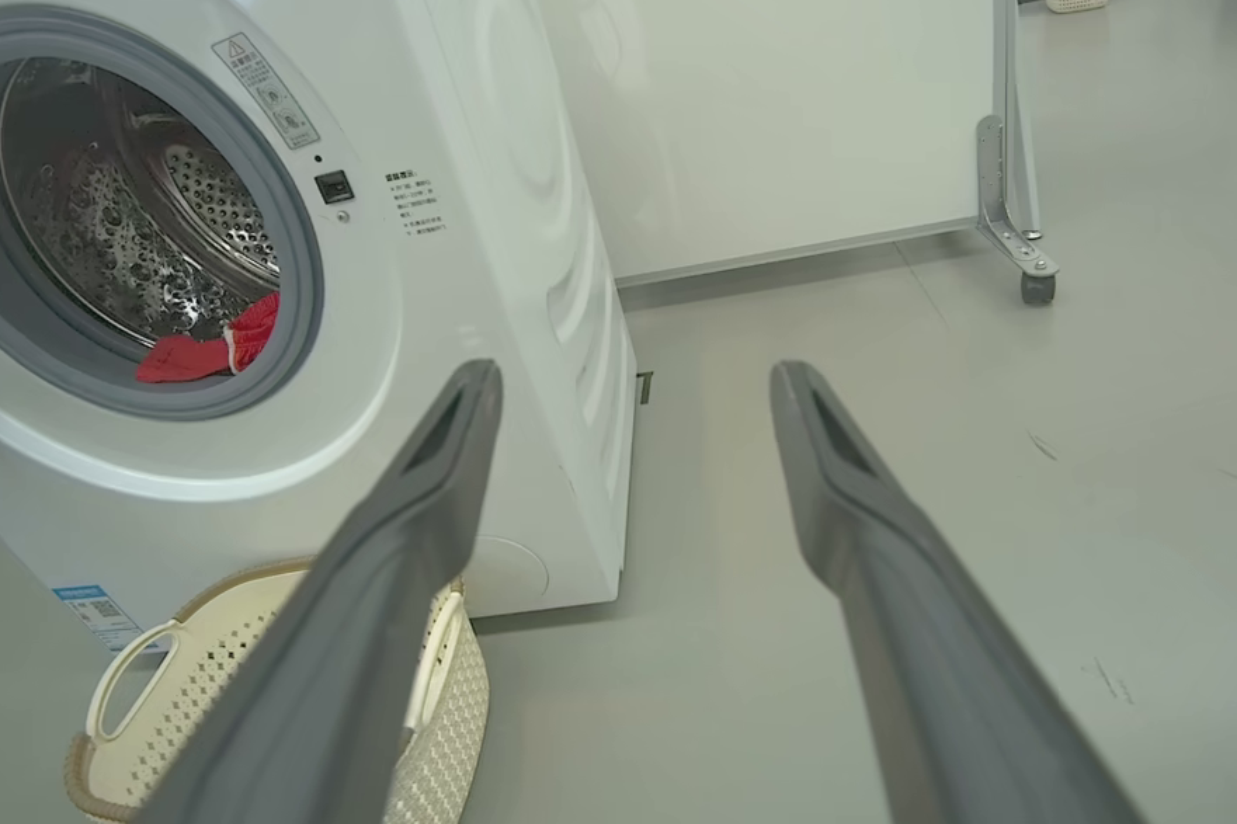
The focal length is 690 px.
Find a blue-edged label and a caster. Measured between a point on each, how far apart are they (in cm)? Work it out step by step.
Blue-edged label: at (87, 601), depth: about 71.1 cm
Caster: at (1036, 285), depth: about 95.7 cm
Difference in the image plane: about 121.0 cm
Depth difference = 95.7 - 71.1 = 24.6 cm
Total distance = sqrt(difference in the image plane^2 + depth difference^2) = sqrt(121.0^2 + 24.6^2) = 123.5 cm
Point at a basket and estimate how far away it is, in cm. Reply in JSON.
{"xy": [120, 758], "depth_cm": 52.1}
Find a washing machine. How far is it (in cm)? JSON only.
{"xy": [281, 54], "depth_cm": 43.6}
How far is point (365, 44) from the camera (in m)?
0.42
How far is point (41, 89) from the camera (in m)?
0.58
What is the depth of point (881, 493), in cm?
8.3
